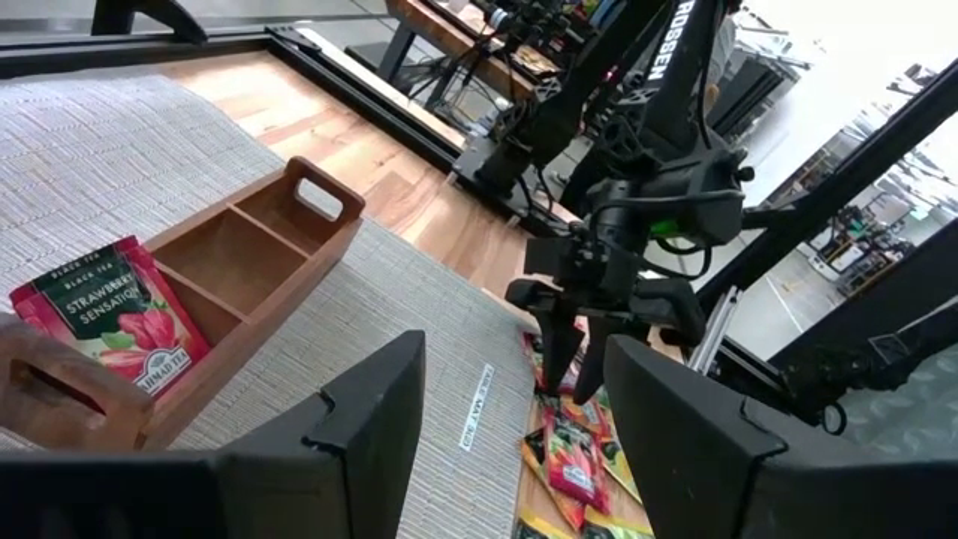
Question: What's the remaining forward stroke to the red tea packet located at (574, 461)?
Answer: That'd be 22.3 cm.

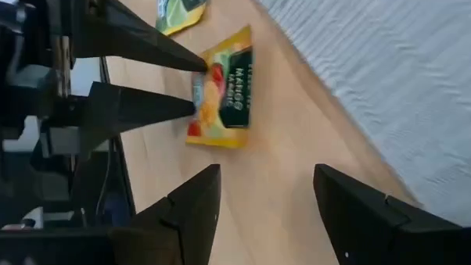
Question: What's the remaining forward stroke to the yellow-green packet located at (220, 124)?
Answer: That'd be 5.9 cm.

